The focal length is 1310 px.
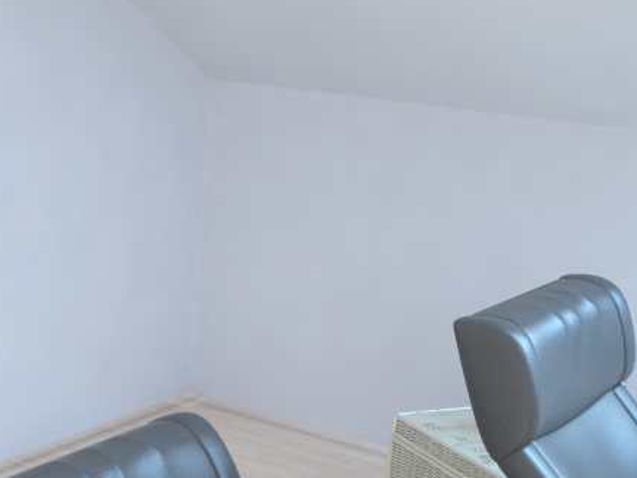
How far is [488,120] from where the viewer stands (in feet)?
17.1

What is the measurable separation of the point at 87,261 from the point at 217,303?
0.85 meters

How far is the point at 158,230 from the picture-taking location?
18.7 feet

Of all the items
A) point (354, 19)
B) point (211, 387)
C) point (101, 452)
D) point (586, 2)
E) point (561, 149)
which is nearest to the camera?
point (101, 452)

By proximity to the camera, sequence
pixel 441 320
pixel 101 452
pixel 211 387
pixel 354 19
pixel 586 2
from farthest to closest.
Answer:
pixel 211 387 > pixel 441 320 > pixel 354 19 > pixel 586 2 > pixel 101 452

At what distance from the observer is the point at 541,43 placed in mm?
4492

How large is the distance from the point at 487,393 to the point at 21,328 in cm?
258

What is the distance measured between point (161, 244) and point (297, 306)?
66cm

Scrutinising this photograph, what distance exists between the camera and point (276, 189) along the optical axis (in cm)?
575

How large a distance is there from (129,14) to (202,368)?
1.72 metres

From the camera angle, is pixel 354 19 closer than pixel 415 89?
Yes

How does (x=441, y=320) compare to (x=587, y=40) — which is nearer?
(x=587, y=40)

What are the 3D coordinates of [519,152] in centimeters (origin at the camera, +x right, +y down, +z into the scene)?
(77, -33, 517)

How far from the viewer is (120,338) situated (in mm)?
5587

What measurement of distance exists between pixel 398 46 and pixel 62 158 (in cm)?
136

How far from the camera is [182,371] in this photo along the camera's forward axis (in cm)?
604

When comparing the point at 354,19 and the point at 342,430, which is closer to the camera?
the point at 354,19

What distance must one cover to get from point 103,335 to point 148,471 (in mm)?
2747

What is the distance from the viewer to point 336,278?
18.5 feet

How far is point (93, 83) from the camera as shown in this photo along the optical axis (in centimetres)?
516

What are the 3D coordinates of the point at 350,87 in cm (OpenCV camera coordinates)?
(12, -61, 543)

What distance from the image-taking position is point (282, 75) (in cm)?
554

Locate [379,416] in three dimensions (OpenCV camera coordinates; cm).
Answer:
(26, 76, 563)
